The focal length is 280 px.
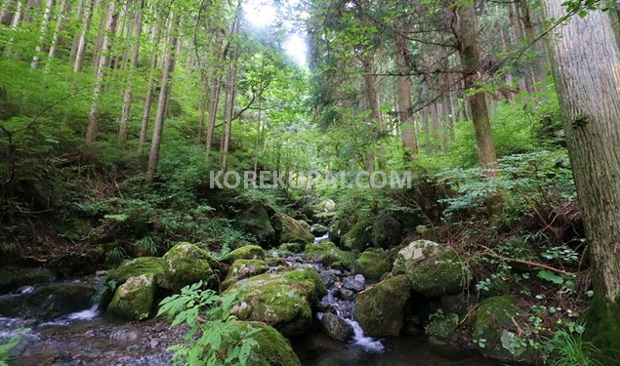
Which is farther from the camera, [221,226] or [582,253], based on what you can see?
[221,226]

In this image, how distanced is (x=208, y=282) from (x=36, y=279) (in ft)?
10.9

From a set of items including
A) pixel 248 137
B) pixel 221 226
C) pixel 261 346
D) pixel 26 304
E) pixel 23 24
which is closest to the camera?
pixel 261 346

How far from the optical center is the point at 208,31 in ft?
30.3

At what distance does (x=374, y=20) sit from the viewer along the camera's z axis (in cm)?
564

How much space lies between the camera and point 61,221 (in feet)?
22.7

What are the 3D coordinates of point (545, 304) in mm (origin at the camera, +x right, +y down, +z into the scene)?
(3374, 1736, 4051)

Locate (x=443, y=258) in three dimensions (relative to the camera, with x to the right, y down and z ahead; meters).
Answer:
(2.43, 1.37, 5.14)

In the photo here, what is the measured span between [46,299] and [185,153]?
22.4ft

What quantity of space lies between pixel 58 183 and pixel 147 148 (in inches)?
151

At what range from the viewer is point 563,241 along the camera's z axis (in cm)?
442

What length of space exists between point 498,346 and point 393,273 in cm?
207

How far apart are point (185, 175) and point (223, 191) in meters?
1.95

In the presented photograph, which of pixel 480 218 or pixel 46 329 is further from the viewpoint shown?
pixel 480 218

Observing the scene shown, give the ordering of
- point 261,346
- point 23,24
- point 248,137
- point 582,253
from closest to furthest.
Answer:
point 261,346, point 582,253, point 23,24, point 248,137

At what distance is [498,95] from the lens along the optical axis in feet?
20.0

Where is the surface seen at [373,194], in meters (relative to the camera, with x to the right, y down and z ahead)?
(1.81, 0.34, 8.08)

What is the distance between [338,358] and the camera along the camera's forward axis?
4.25 metres

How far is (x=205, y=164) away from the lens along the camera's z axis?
10758mm

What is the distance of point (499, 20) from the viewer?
43.9 feet

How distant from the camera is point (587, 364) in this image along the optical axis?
2.98 meters

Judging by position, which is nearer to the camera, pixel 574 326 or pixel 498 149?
pixel 574 326

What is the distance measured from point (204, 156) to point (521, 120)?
1043 centimetres
